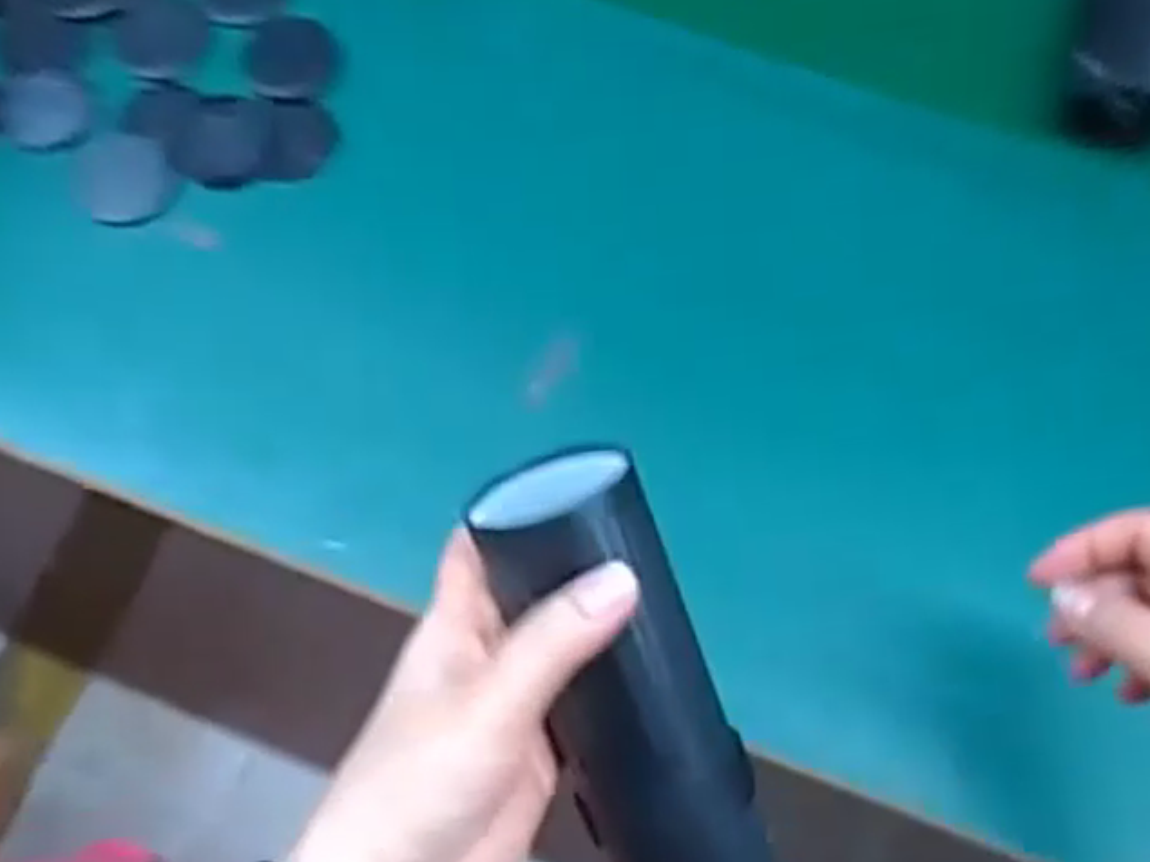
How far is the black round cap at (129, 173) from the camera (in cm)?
68.1
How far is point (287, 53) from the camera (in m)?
0.699
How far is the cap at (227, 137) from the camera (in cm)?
68.9
